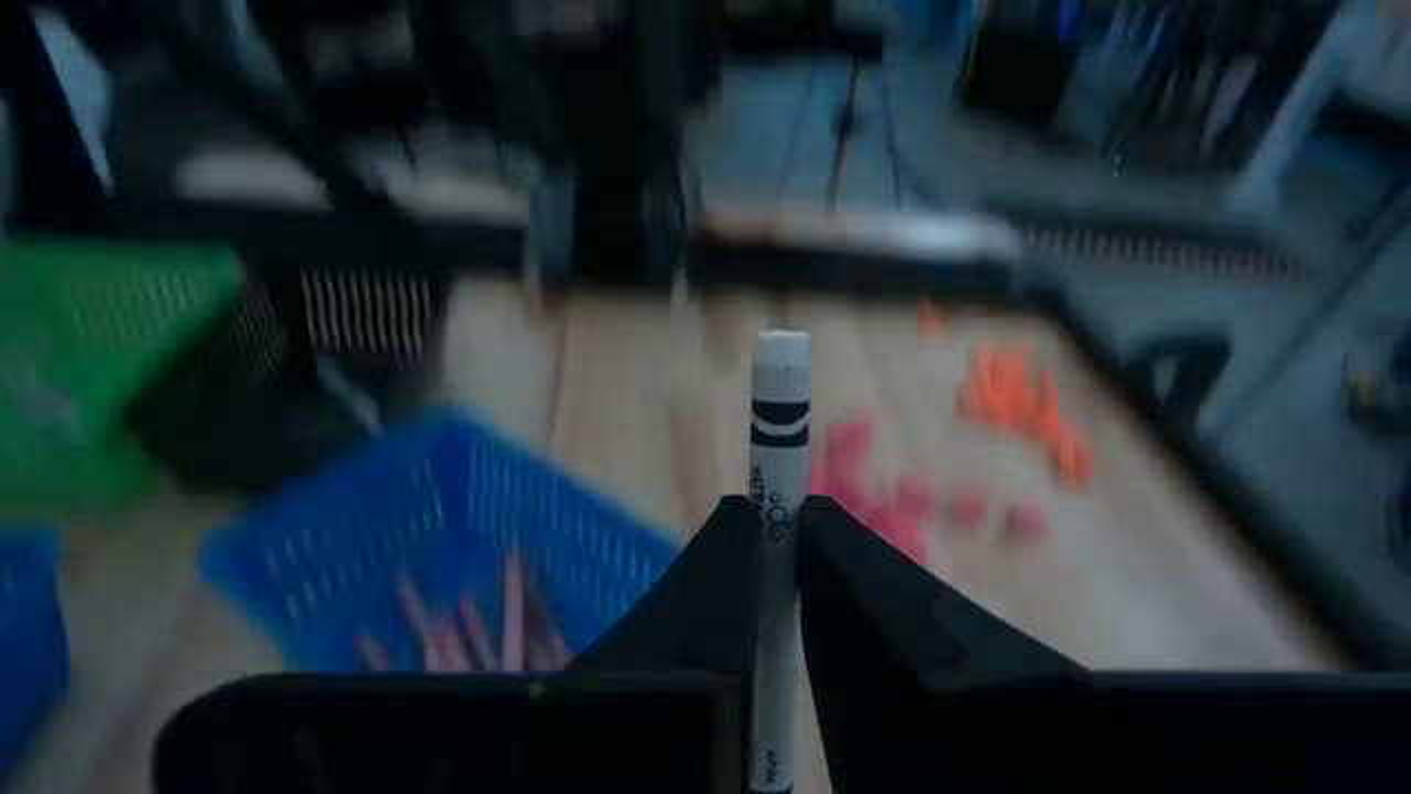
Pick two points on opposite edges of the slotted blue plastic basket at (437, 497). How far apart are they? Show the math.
Actual size ≈ 14.8 cm
Opposite edges: (201, 565), (630, 518)
Size in pixels = √((630 - 201)² + (565 - 518)²) = 432 px
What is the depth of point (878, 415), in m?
0.46
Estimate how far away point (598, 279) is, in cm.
53.2
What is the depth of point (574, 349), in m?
0.47
